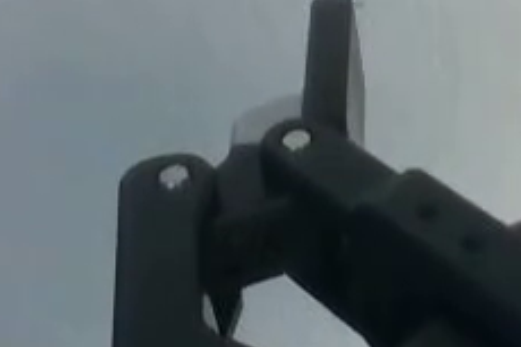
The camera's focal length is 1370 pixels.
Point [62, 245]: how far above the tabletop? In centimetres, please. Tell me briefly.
Measured up from the tabletop, point [62, 245] is at 0.0cm.

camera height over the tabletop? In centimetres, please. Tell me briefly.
The camera is 36.8cm above the tabletop.

